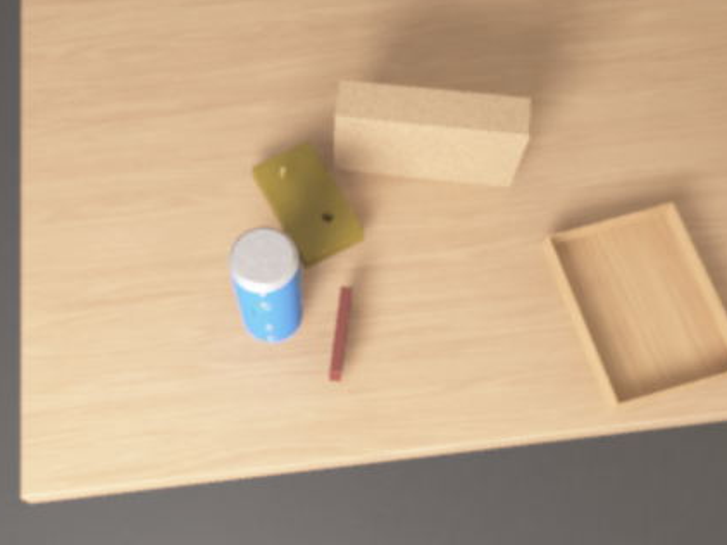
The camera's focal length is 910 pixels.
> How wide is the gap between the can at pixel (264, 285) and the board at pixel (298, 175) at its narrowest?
2.6 cm
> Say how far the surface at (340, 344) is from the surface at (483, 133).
21.4 cm
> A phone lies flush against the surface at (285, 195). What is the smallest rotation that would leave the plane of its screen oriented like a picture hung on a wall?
90°
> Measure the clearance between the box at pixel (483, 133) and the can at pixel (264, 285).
12.9 cm
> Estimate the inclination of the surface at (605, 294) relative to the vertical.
90°
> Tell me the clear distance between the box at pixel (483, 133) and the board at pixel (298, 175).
1.1 cm
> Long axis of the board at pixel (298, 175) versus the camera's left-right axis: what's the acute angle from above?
61°
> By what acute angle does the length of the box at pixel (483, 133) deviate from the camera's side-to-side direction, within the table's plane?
6°
